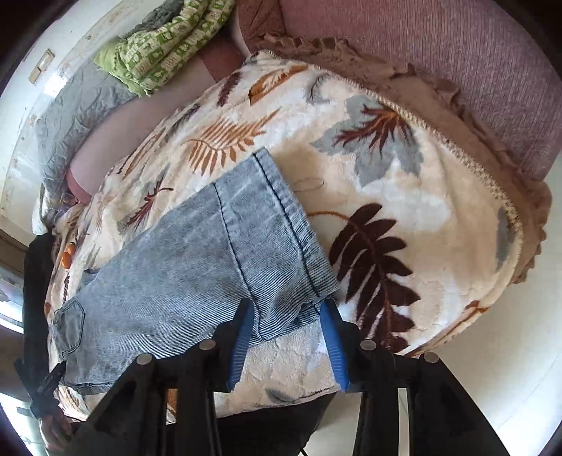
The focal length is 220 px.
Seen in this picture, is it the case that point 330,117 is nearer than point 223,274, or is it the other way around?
point 223,274

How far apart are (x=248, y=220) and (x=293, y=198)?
1.65 inches

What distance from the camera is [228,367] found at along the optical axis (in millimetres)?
68

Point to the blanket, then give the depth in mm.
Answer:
(403,196), 153 mm

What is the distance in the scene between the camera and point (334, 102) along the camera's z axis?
0.772ft

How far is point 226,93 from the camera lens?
38.5 cm

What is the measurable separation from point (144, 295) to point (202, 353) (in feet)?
0.56

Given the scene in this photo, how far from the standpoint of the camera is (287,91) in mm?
292

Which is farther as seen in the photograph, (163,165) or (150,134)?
(150,134)

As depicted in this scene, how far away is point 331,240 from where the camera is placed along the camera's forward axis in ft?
0.53

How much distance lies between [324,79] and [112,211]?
45.8 centimetres

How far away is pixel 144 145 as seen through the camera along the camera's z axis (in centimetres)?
47.9

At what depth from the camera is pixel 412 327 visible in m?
0.13

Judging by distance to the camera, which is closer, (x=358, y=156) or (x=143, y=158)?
(x=358, y=156)

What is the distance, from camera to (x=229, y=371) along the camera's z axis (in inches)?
2.60

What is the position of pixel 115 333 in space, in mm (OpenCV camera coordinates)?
(-207, 106, 189)

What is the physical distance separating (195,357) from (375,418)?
6.5 centimetres

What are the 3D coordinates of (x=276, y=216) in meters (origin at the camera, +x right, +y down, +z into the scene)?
(-0.006, -0.024, 0.169)
